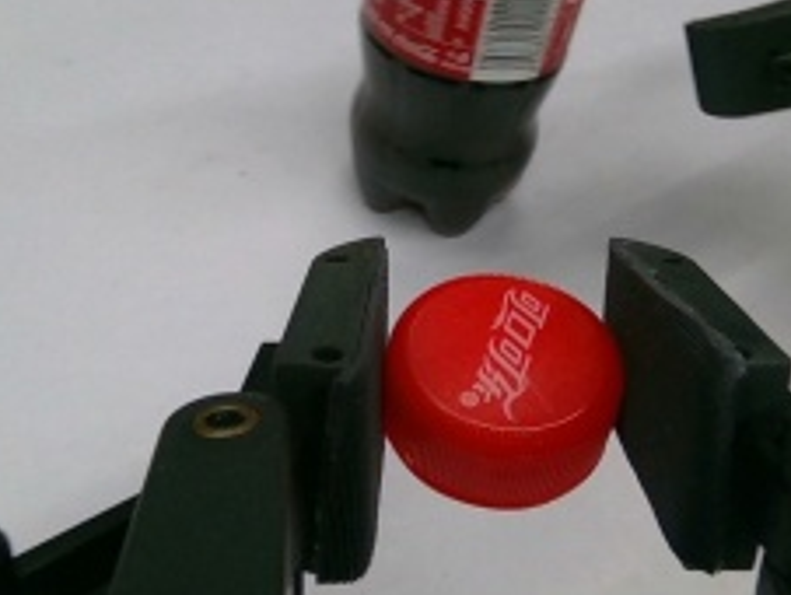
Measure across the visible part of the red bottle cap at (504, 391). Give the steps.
True size: about 3.3 cm
Edges: (504, 274), (504, 509)
Size in the image = 509 - 274 = 235 px
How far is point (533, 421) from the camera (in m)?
0.093
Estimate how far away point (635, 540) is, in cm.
20.0
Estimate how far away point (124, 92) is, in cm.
27.4
